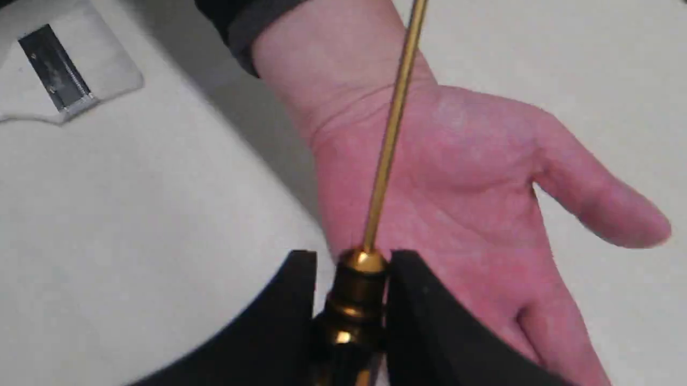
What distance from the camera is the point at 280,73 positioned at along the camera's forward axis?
0.648 feet

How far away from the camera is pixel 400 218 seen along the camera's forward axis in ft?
0.586

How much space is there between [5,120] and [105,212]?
12.2 centimetres

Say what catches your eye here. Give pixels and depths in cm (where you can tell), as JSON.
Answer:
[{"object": "dark strip", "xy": [54, 66], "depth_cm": 38.9}, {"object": "brassy shaft", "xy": [392, 134]}, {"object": "palm", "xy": [456, 177], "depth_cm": 17.3}]

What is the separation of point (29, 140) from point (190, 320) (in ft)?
0.640

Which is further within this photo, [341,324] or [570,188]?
[570,188]

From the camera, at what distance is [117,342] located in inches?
12.12

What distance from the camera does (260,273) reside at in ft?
1.057

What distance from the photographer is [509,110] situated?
17.3 cm

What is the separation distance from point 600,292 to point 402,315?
10.91 inches

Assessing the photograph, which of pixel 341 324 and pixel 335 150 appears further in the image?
pixel 335 150

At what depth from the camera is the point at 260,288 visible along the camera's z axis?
1.044 ft

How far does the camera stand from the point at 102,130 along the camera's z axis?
371 millimetres

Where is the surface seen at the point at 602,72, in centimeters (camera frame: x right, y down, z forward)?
(20.1, -8.5, 37.7)

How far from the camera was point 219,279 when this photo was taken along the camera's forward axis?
322mm

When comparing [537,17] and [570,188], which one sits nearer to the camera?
[570,188]

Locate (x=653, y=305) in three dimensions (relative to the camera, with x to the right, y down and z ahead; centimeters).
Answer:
(19.6, 7.9, 30.6)

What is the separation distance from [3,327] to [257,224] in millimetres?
176
